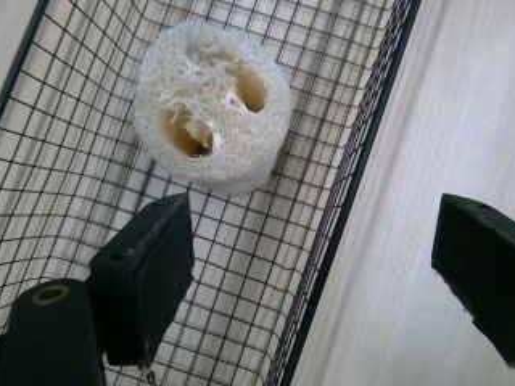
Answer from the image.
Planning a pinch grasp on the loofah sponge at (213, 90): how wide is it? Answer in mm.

~59 millimetres

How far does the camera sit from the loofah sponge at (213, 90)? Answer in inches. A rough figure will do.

~5 inches

